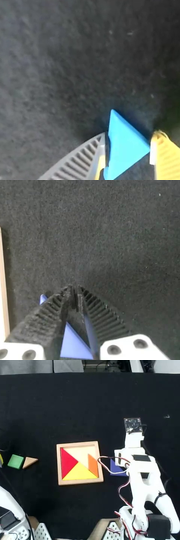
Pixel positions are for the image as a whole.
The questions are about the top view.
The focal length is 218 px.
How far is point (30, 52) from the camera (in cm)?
8.3
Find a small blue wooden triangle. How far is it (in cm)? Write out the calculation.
Location: (124, 150)
Edges: (109, 146), (149, 150)
Apparent size = √((149 - 109)² + (150 - 146)²) = 40 px
Physical size ≈ 2.1 cm
Distance = focal length · physical size / apparent size = 218 · 2.1 / 40 = 11.4 cm
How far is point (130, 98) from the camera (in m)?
0.101
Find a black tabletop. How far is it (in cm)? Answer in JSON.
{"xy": [44, 65], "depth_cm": 8.6}
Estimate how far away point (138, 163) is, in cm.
12.8
